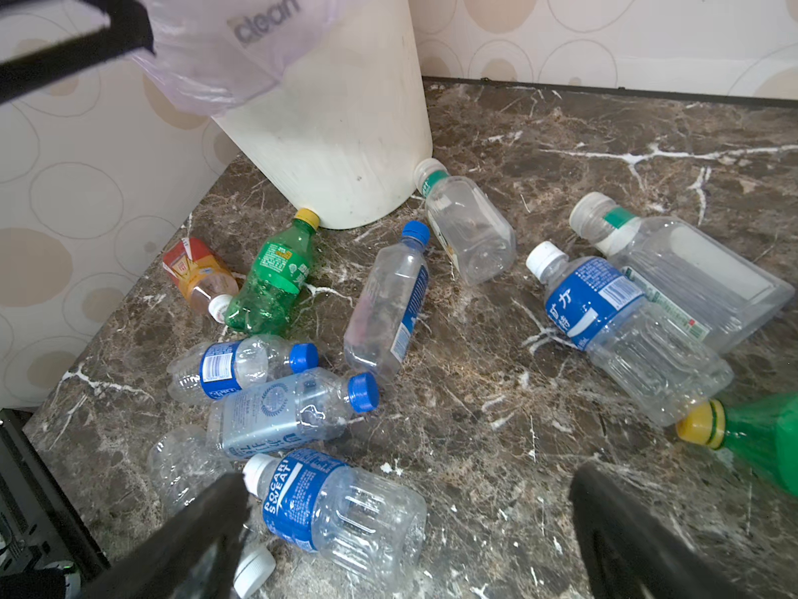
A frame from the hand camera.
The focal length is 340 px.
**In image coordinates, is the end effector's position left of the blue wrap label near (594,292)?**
yes

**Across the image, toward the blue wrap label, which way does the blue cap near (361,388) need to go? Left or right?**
right

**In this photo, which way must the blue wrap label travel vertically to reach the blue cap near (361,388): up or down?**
down

